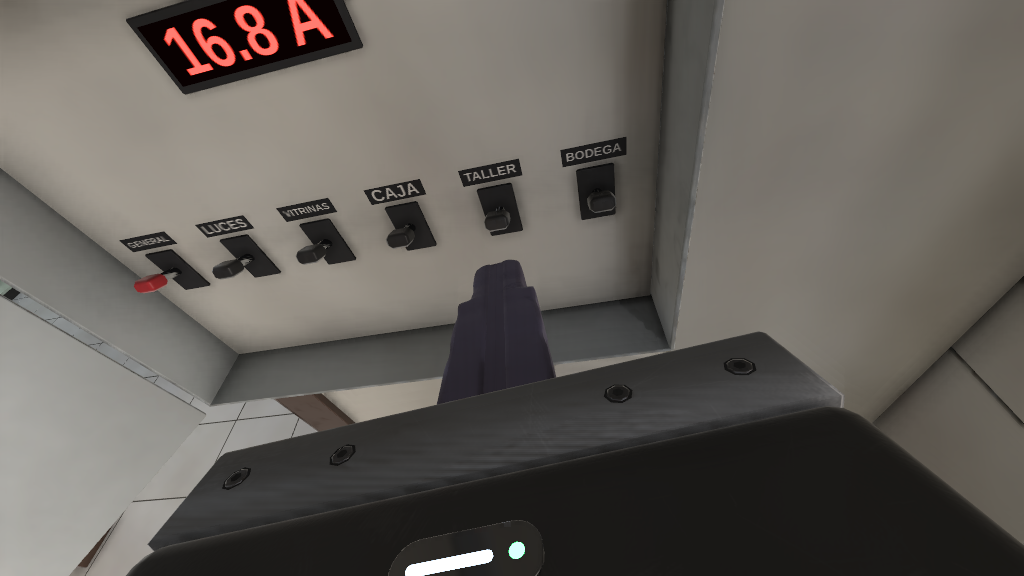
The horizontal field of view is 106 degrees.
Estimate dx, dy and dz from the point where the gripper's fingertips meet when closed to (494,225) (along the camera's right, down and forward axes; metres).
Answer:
(-0.007, -0.038, 0.056)

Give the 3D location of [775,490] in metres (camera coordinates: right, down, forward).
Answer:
(0.031, 0.023, 0.045)

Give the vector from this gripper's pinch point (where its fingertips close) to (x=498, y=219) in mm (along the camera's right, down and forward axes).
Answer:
(-4, -41, 55)

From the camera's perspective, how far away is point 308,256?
26.0 centimetres

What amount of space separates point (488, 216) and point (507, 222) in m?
0.012

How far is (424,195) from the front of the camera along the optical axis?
0.864 ft

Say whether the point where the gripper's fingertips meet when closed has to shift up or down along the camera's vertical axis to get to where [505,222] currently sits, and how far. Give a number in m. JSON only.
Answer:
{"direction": "up", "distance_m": 0.040}

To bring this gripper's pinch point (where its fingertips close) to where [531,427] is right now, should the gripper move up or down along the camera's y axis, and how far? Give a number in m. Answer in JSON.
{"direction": "down", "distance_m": 0.024}

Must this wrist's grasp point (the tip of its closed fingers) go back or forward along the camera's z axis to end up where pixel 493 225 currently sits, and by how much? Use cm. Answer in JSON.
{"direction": "forward", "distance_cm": 5.6}

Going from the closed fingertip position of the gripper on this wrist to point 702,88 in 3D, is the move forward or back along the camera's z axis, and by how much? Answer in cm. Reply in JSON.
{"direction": "back", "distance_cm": 2.1}

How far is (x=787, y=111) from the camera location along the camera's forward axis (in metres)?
0.279

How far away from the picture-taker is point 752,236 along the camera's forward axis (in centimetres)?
36.2

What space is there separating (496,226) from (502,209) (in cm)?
2.5

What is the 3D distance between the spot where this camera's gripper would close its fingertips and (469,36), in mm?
127

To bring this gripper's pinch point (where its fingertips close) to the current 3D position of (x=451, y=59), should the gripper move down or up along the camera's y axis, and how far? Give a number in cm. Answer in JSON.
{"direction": "up", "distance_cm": 11.9}

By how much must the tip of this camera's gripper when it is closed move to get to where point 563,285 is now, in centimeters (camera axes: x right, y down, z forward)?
(4.8, -0.1, 14.2)

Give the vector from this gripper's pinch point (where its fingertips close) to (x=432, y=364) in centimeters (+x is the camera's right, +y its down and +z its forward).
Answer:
(-6.5, 6.8, 15.3)

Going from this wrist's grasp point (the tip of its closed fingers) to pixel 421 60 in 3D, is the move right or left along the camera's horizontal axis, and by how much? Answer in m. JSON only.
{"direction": "left", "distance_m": 0.043}

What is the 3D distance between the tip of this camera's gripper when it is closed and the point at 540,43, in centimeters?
12.6
